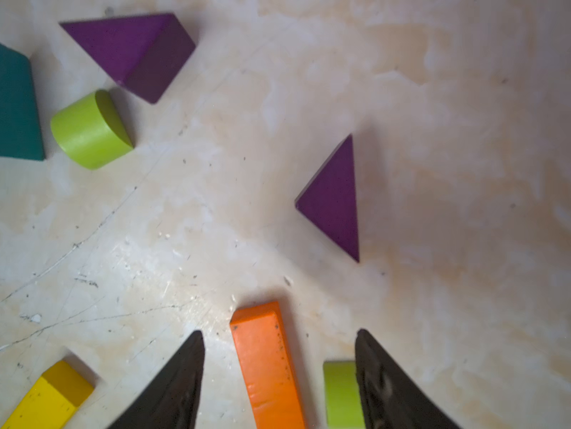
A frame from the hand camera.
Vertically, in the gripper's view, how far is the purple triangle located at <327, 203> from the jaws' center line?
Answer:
4.0 centimeters up
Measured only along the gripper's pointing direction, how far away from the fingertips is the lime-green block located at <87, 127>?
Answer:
about 7.2 centimeters
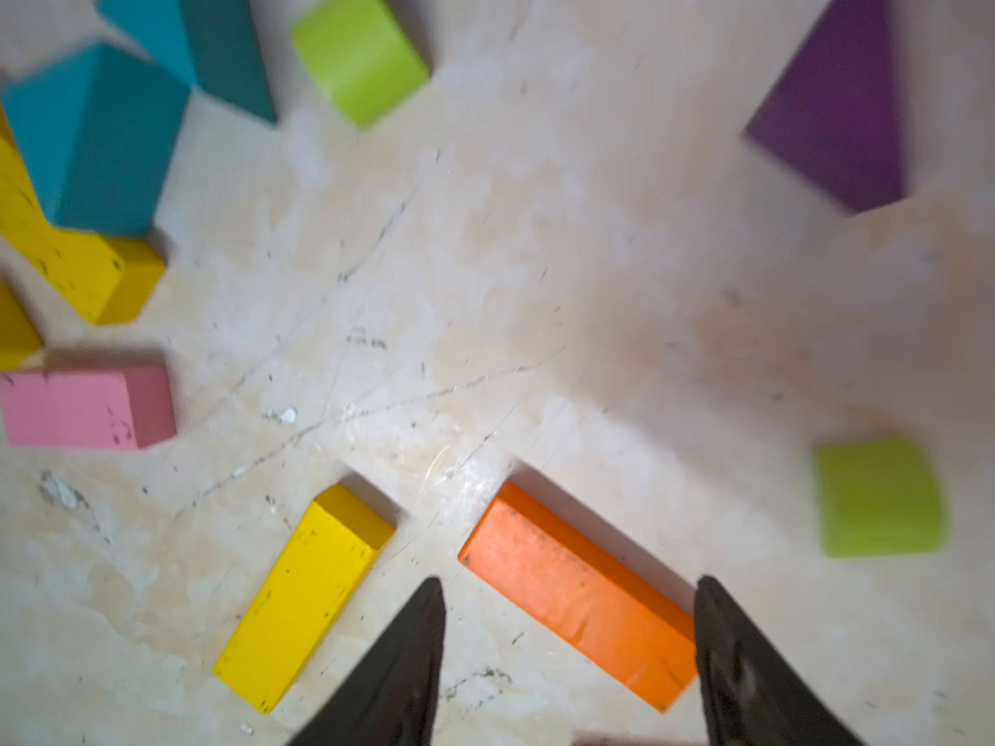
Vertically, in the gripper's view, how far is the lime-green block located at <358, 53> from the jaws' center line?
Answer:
10.7 centimeters up
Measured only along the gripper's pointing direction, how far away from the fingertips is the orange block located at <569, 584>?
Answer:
about 3.9 centimeters
